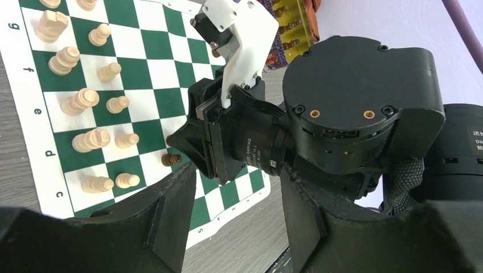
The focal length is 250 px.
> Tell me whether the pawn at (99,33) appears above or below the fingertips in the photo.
Above
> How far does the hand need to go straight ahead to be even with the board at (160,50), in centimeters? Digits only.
20.5
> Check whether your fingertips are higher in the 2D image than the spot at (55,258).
Yes
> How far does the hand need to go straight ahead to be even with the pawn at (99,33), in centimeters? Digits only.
15.0
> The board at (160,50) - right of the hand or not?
No
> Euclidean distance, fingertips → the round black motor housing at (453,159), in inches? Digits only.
5.1
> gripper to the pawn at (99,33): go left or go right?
left
